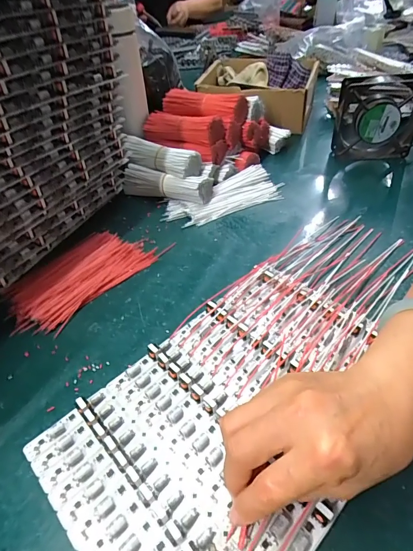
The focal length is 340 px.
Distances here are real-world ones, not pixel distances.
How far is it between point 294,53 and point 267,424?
1029 mm

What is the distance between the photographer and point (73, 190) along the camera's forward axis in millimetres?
430

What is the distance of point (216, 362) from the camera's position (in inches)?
12.47

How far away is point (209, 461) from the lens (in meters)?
0.252

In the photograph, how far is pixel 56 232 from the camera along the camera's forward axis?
455mm

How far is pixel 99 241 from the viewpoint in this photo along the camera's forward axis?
0.447 meters

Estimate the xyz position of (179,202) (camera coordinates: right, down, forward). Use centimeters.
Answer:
(-4.1, -11.0, 51.5)

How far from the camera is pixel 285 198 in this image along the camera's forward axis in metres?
0.522

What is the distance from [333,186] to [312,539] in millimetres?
461

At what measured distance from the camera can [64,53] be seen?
13.54 inches

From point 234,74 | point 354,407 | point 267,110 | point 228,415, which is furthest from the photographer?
point 234,74

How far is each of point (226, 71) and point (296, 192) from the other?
379mm

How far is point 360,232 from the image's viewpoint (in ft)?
1.459

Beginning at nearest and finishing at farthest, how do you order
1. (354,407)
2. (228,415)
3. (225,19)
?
(354,407), (228,415), (225,19)

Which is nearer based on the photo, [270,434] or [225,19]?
[270,434]

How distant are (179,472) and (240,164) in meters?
0.445

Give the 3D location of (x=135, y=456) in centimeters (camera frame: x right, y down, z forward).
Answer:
(-5.3, 13.6, 25.9)

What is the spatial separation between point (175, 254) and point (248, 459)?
28.2cm

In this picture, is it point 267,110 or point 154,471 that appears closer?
point 154,471

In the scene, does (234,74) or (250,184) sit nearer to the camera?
(250,184)

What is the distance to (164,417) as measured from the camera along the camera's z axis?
0.924ft

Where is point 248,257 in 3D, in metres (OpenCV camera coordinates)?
(0.052, -0.023, 0.433)

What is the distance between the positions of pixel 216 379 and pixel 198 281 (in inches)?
5.22
